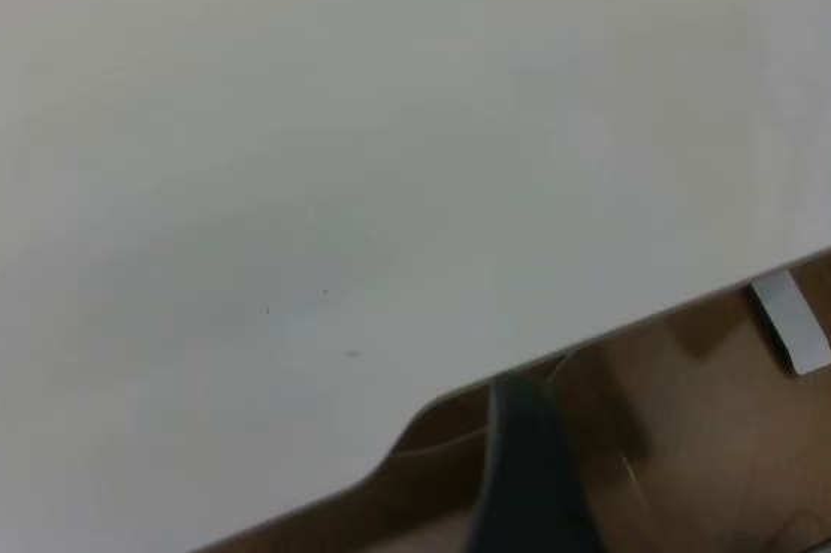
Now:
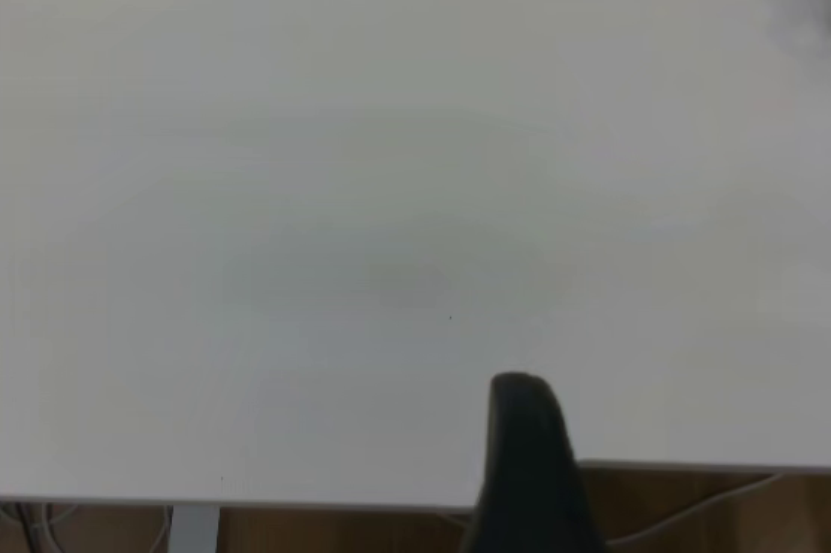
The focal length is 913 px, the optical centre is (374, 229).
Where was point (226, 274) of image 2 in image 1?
[24, 358]
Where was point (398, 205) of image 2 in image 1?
[179, 221]
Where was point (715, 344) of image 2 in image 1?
[520, 244]
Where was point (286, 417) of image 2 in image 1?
[141, 478]
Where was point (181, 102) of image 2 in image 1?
out of view
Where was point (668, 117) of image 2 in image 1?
[408, 42]
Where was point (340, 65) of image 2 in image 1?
[65, 96]
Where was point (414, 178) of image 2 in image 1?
[186, 187]
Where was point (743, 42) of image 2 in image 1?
out of view
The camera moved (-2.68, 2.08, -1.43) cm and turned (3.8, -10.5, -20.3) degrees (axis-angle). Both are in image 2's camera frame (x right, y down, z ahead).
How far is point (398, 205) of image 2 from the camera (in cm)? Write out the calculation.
In image 1: (179, 221)
Lens distortion: small
Corrected for the turn = (179, 221) rotated by (-3.8, 10.5, 20.3) degrees = (350, 243)
Parallax in x = 350 - 398 = -48 px
Pixels from centre = 350 - 374 = -24 px
Depth = (focal length * move right - pixels from centre * move ahead) / parallax = (913 * (-2.68) - (-24) * (-1.43)) / (-48) = (-2446.84 - 34.32) / (-48) = -2481.16 / (-48) = 51.7 cm
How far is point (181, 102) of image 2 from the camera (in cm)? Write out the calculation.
In image 1: out of view, so can't triangulate
Depth ~ 54.1 cm
